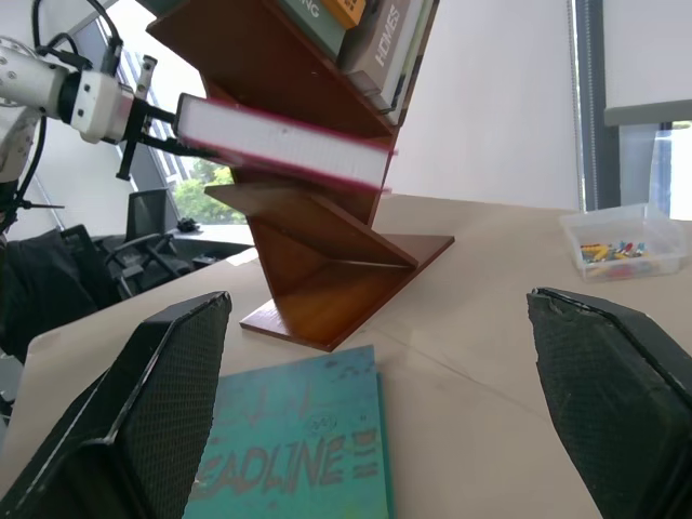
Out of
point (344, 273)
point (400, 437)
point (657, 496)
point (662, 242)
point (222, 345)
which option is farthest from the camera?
point (344, 273)

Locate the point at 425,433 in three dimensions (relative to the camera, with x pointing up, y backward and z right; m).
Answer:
(-0.121, -0.297, 0.059)

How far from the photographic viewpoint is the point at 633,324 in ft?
0.236

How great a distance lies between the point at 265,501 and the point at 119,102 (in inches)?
14.30

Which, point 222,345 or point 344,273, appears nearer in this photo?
point 222,345

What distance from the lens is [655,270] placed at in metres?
0.388

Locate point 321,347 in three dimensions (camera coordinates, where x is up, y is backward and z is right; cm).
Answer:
(-9.0, -43.9, -1.9)

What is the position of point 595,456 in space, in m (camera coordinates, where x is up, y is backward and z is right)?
(-0.034, -0.074, 0.044)

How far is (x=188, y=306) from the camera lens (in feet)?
0.288

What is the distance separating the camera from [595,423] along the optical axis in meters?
0.073

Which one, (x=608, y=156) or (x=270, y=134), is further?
(x=608, y=156)

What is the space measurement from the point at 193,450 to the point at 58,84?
1.436 feet

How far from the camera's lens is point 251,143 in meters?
0.370

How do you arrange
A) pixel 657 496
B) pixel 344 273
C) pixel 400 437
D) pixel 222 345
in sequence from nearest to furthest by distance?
pixel 657 496
pixel 222 345
pixel 400 437
pixel 344 273

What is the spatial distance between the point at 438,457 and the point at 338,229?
28.4cm

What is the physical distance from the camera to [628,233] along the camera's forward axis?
0.437 meters

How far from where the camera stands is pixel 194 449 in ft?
0.251

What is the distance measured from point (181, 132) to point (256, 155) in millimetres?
74

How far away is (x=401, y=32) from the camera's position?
458 mm

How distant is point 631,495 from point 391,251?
0.454 meters

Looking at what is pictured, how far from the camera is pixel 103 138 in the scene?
402mm

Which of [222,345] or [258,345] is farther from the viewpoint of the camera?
[258,345]

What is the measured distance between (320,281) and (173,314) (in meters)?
0.503
